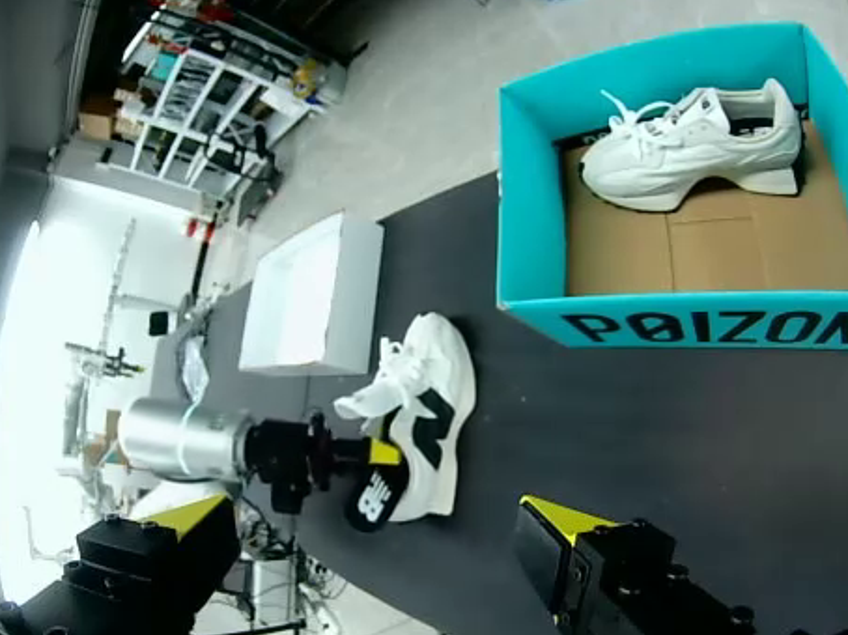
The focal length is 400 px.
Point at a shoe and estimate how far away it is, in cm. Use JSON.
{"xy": [419, 400], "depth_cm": 49.7}
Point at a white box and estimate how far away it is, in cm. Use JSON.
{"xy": [310, 310], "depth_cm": 88.9}
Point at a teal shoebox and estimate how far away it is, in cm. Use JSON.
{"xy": [555, 105], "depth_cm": 37.2}
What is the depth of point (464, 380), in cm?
52.1
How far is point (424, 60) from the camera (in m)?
2.048
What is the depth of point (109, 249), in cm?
388.2
